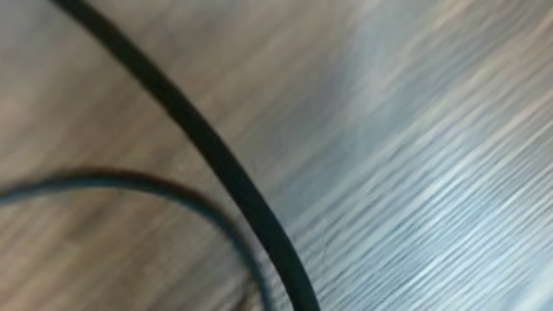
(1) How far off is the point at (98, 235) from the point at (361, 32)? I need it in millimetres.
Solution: They're about 99 millimetres apart.
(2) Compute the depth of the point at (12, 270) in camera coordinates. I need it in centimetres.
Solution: 16.7 centimetres from the camera.
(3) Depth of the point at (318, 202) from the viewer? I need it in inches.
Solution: I'd say 6.6 inches.
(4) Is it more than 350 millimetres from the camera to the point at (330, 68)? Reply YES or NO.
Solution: NO
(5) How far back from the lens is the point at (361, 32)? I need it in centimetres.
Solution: Its depth is about 15.4 centimetres.
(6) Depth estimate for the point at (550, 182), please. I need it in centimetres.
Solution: About 17.3 centimetres.
